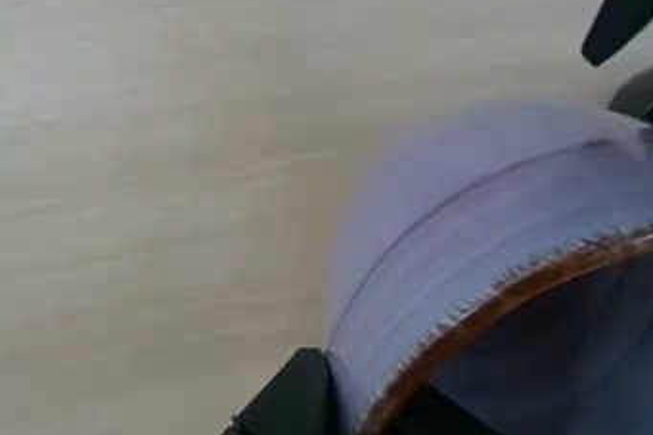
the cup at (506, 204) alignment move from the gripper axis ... 2.2 cm right / 3.3 cm up
